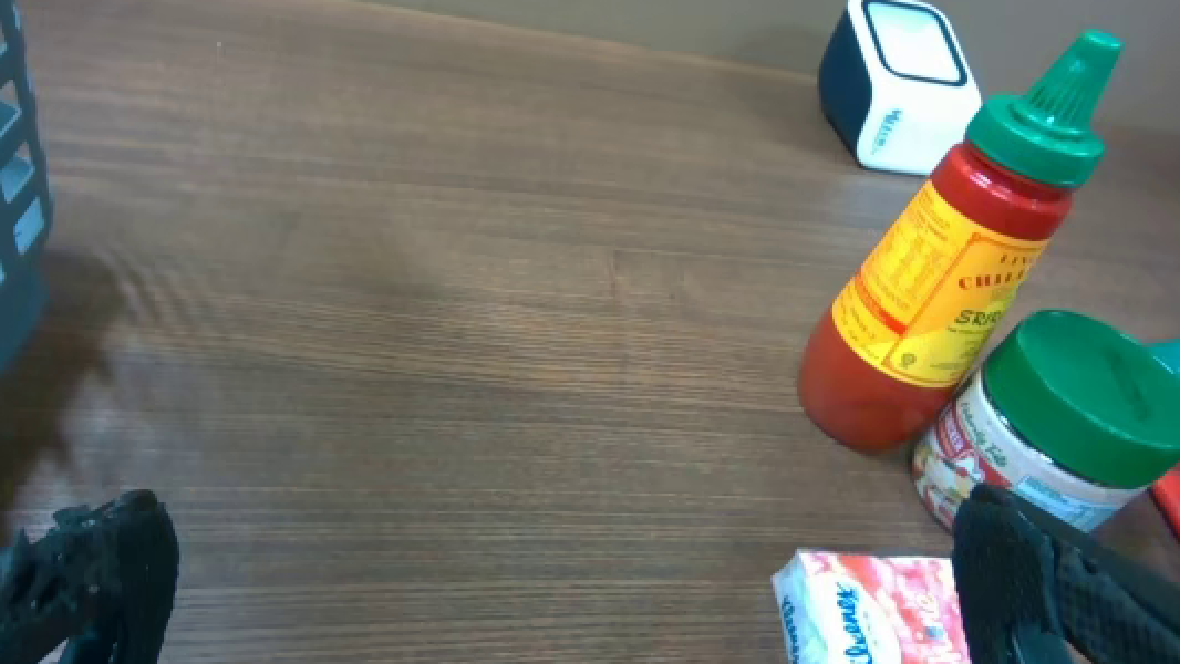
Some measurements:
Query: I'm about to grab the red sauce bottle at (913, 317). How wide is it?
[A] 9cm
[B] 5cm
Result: [B] 5cm
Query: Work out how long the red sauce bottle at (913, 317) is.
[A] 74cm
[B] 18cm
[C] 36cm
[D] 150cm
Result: [B] 18cm
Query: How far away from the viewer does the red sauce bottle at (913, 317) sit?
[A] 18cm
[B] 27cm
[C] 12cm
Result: [B] 27cm
